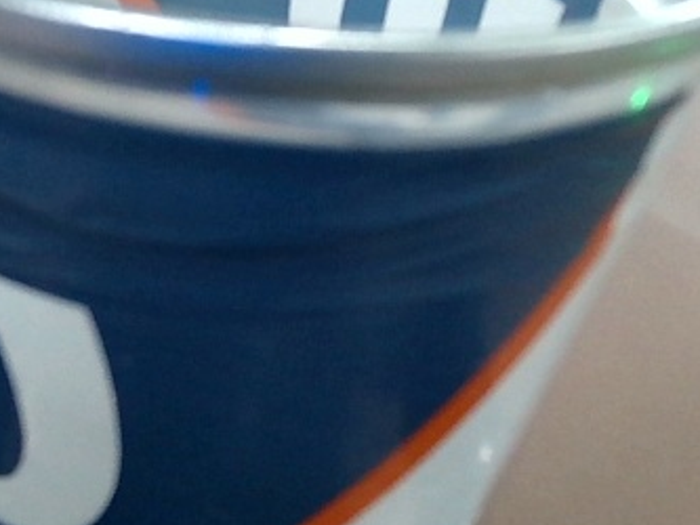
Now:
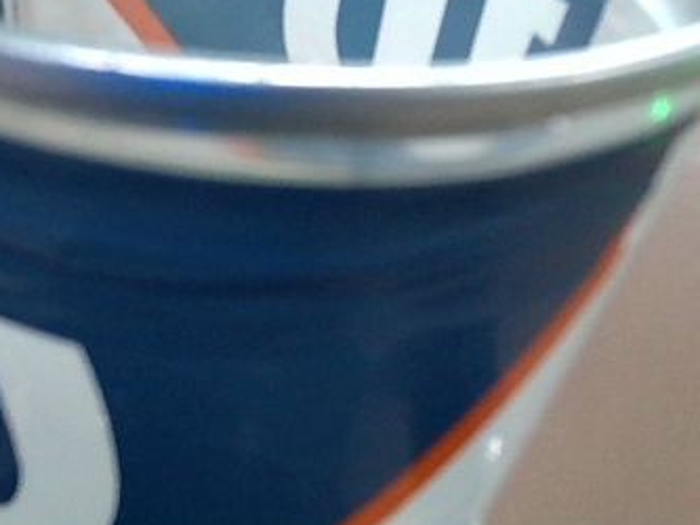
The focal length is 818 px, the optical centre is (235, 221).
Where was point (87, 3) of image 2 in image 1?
hidden
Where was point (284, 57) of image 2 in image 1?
hidden
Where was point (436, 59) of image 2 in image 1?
hidden
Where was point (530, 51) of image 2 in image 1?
hidden
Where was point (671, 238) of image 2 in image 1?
[658, 307]
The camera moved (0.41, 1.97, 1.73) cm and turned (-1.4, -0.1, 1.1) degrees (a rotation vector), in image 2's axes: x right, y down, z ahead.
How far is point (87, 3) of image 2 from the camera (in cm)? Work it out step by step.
In image 1: hidden, so can't triangulate
Depth by eye ≈ 13.9 cm
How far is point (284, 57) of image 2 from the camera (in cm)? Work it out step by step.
In image 1: hidden, so can't triangulate
Depth by eye ≈ 15.3 cm
